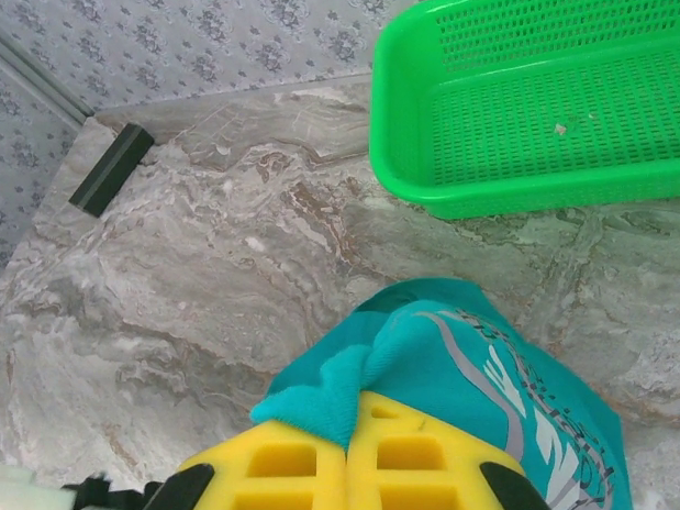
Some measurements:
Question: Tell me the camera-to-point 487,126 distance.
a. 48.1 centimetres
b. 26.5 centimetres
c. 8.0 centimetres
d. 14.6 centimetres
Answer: a. 48.1 centimetres

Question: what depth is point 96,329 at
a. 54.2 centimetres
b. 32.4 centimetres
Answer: a. 54.2 centimetres

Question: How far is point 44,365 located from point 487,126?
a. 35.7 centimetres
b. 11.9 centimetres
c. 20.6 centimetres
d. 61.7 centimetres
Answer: d. 61.7 centimetres

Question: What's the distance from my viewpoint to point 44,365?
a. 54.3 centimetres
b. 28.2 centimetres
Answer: a. 54.3 centimetres

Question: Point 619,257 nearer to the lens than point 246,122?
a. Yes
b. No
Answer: a. Yes

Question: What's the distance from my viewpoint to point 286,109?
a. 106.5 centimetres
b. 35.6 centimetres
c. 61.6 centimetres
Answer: c. 61.6 centimetres

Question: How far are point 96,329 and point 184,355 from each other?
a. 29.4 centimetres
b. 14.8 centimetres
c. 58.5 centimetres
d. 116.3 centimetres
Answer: b. 14.8 centimetres

